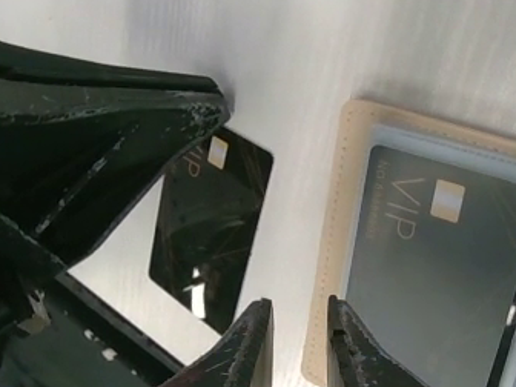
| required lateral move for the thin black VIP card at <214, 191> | left |
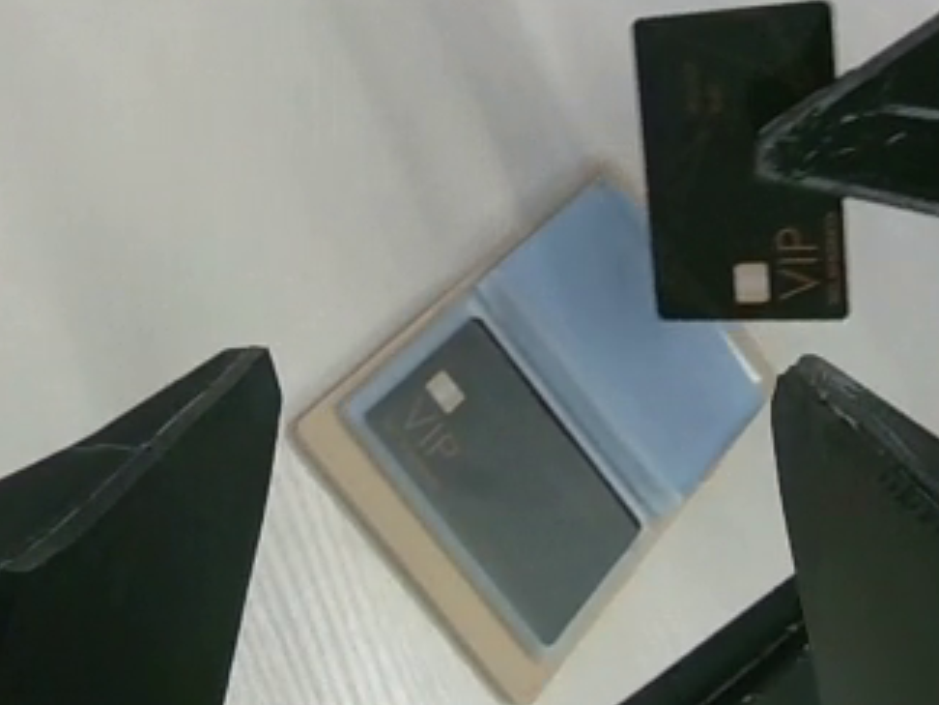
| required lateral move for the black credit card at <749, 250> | right |
